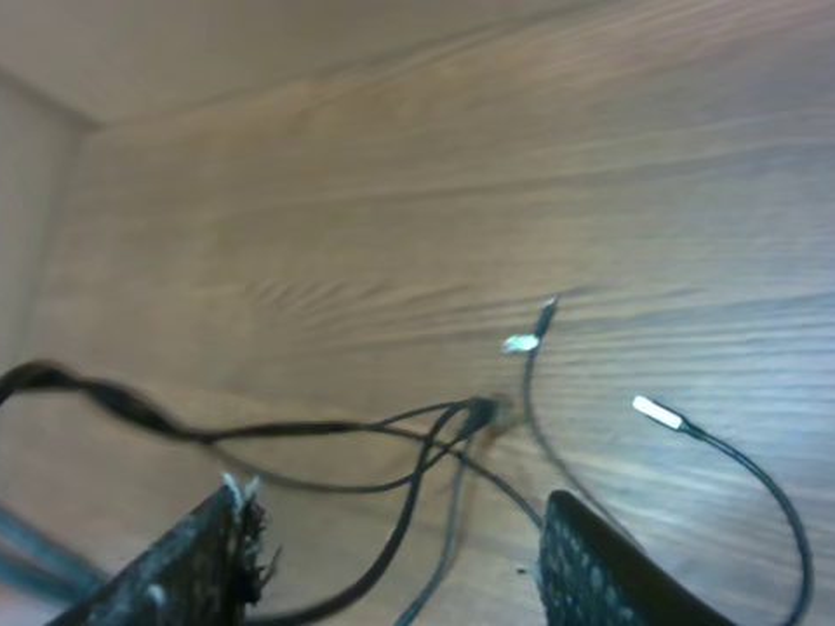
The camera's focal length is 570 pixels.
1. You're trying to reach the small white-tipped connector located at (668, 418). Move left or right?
Right.
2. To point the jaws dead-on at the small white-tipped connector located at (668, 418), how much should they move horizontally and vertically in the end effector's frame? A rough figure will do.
Right by 0.17 m, then down by 0.15 m.
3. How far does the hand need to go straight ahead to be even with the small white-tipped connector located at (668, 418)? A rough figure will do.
About 0.24 m.
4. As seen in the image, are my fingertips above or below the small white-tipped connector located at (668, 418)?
Below.
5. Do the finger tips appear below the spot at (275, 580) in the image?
No.
